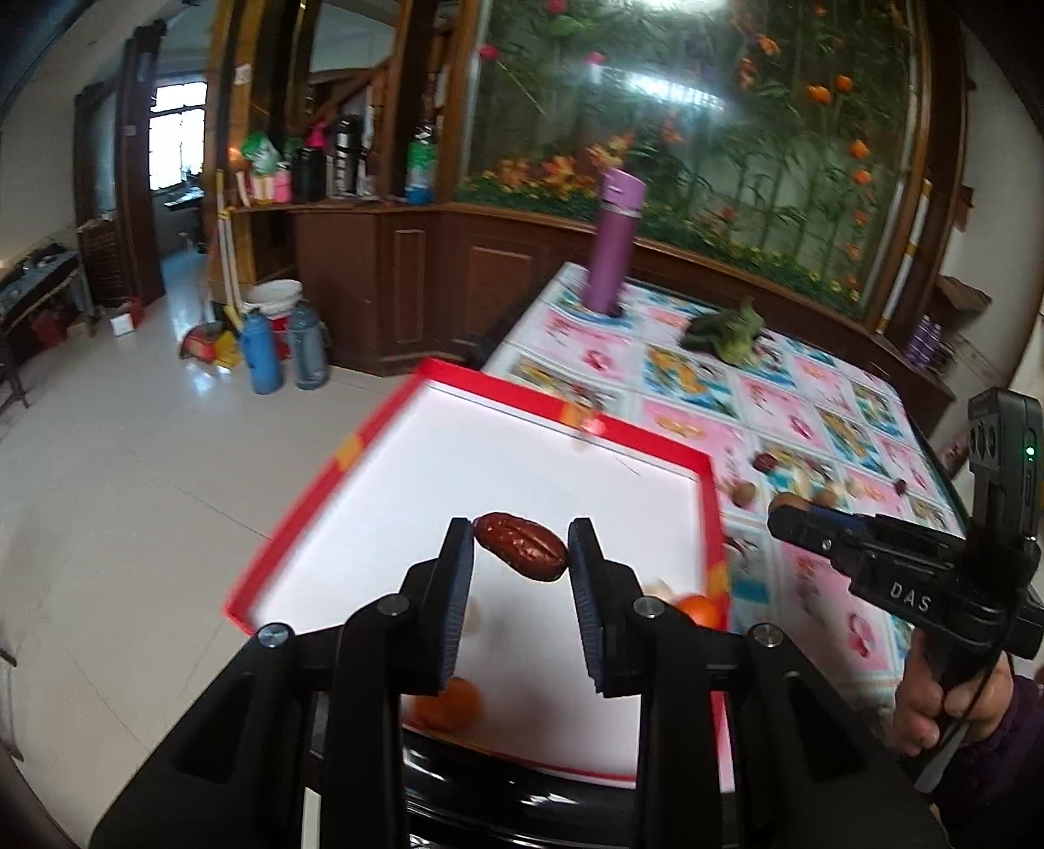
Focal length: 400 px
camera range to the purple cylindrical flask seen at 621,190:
47.2 centimeters.
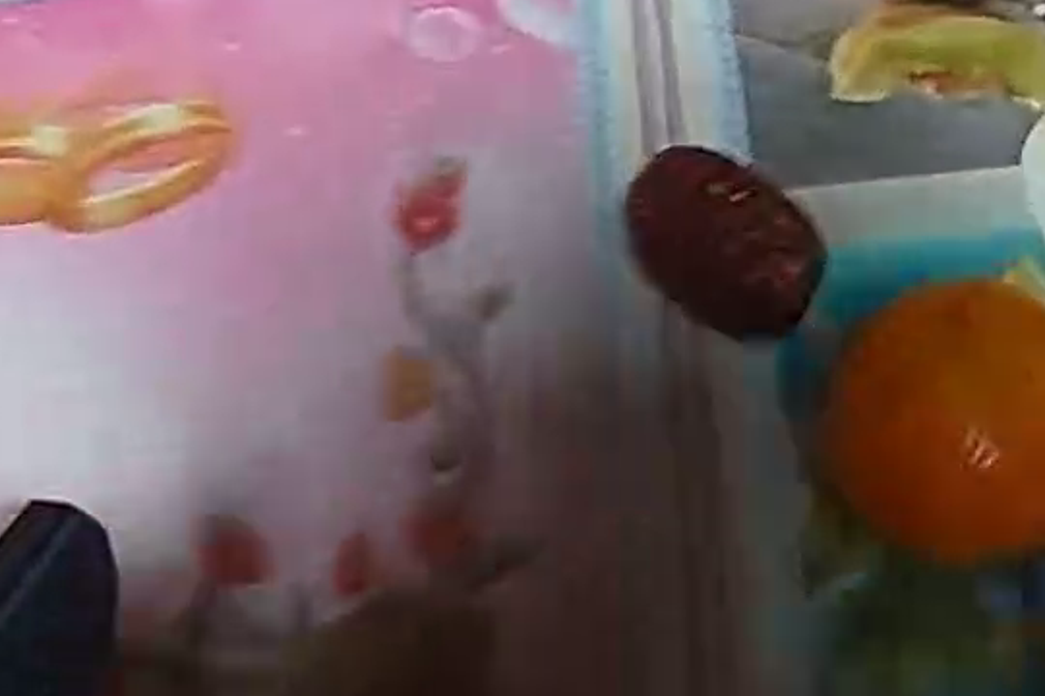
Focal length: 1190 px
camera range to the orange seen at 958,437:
12.1 centimeters.
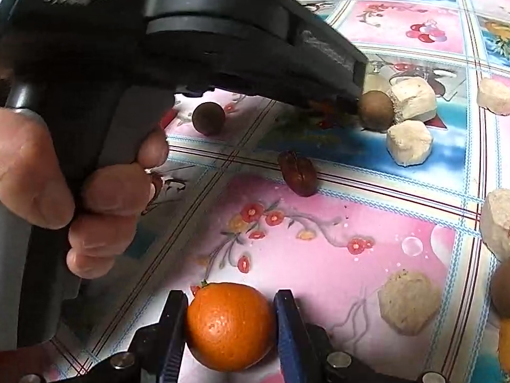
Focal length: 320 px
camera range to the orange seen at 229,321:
10.2 centimeters.
